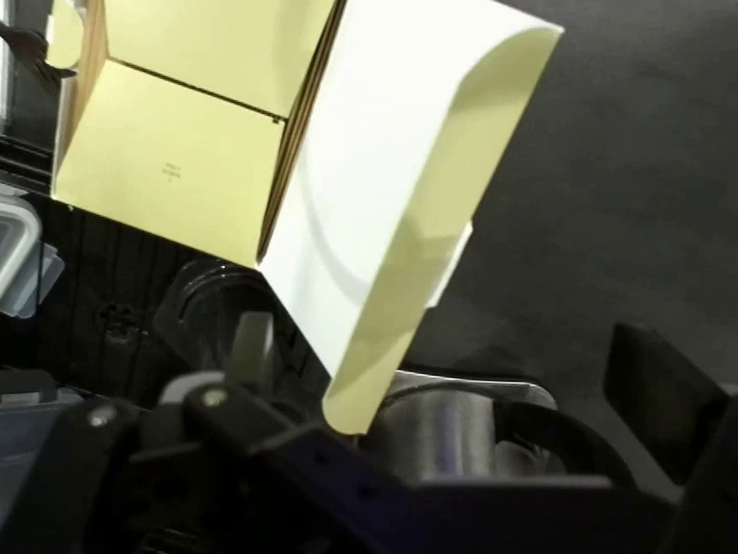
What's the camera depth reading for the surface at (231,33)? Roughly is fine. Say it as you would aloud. two hundred sixty-two millimetres
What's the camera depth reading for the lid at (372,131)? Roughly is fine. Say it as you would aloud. two hundred fifteen millimetres
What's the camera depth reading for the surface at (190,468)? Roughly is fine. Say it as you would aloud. one hundred ten millimetres
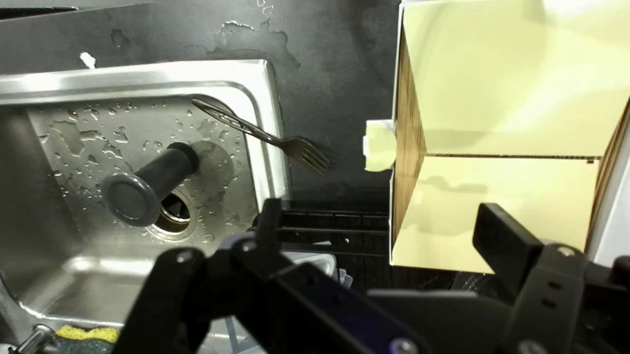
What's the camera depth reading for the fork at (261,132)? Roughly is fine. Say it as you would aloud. three hundred sixty-eight millimetres
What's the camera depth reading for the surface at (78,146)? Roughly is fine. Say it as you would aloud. five hundred eighty-eight millimetres
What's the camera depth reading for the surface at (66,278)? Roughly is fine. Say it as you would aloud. six hundred sixty-two millimetres
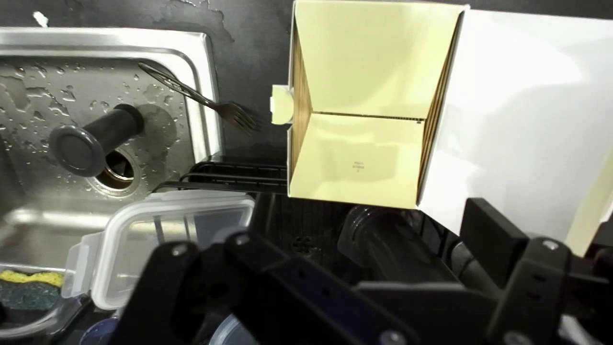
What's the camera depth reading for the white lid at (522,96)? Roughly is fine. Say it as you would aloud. one hundred eighty-nine millimetres
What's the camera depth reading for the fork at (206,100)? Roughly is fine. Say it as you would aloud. four hundred twenty-two millimetres
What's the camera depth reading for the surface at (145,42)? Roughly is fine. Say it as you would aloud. four hundred one millimetres
